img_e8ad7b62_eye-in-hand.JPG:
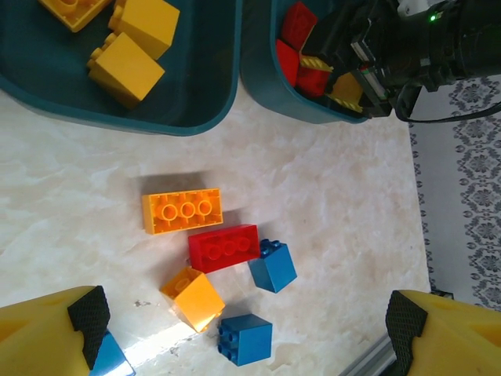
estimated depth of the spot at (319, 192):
15.2 inches
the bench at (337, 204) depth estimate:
16.0 inches
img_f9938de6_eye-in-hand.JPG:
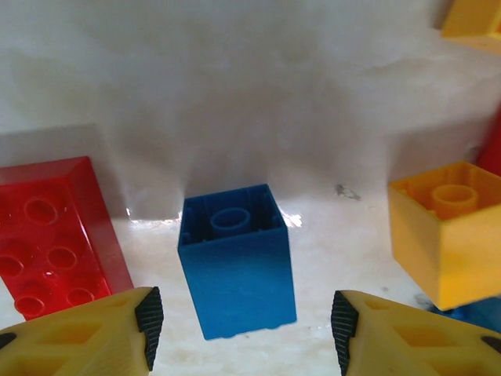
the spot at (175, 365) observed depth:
5.9 inches
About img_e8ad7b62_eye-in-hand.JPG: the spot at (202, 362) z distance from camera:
11.0 inches
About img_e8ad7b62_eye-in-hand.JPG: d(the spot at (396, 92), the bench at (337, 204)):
6.7 inches
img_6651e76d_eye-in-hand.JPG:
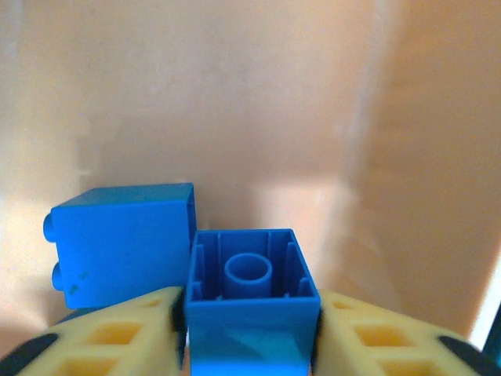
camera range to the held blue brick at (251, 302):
2.9 inches
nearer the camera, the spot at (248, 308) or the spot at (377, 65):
the spot at (248, 308)
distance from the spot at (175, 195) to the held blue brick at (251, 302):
1.6 inches
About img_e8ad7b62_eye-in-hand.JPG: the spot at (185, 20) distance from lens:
11.1 inches
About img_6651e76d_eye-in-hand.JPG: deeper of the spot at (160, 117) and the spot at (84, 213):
the spot at (160, 117)
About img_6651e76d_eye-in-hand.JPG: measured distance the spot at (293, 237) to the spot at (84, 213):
2.4 inches
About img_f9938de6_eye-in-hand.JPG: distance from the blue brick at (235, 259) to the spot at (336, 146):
2.2 inches
